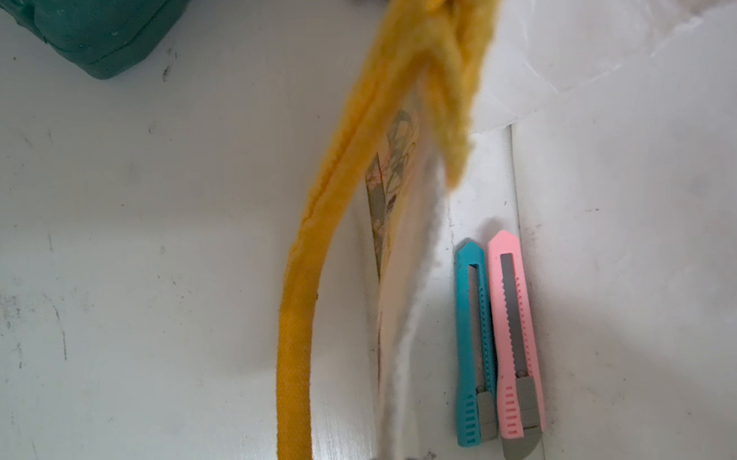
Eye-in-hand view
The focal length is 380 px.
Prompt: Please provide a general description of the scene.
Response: Two plastic cutters, one teal and one pink, lie side by side on a pale, scuffed surface. A yellow fabric strip or edge runs down through the middle of the view, close to the camera. A dark green object is partly visible in the upper left corner, and a translucent whitish sheet appears in the upper right.

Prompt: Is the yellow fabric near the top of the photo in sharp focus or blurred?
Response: It is blurred

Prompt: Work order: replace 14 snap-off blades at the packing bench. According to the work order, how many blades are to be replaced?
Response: 14 blades

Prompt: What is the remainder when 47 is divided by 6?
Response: 5

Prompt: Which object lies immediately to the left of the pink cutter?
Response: The teal cutter

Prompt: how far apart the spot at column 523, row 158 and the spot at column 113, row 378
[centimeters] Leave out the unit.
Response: 30.9

